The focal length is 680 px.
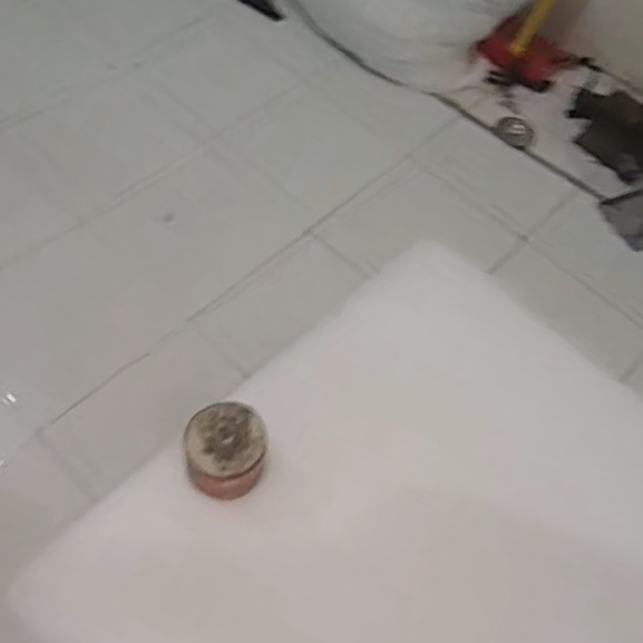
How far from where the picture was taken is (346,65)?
2.011 meters

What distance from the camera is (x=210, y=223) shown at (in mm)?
1724

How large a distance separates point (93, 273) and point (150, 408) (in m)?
0.431

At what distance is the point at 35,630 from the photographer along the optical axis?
120.3cm

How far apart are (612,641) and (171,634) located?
2.687 ft

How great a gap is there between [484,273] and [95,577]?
113.5 cm

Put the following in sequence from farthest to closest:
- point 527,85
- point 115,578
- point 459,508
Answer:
1. point 527,85
2. point 459,508
3. point 115,578

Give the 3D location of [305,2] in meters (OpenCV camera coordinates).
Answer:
(-0.045, -0.899, 1.951)

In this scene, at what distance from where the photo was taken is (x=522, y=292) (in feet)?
5.682

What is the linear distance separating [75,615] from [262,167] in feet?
3.726

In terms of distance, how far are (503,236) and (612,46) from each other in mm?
784

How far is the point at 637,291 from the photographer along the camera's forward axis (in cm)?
174.5

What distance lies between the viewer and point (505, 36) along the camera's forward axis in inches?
78.80

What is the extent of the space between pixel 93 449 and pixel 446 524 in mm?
720

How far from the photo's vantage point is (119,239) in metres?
1.693

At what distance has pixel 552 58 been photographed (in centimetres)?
207.3

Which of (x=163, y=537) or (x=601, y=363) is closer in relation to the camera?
(x=163, y=537)

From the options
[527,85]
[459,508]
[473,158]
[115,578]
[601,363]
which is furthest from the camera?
[527,85]

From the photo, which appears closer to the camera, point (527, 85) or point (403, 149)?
point (403, 149)

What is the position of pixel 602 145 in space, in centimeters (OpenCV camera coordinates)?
(76.5, -48.0, 189.7)

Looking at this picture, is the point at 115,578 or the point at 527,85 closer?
the point at 115,578

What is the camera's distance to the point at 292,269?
1691 mm

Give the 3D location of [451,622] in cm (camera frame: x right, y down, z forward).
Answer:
(24.5, 56.6, 128.2)
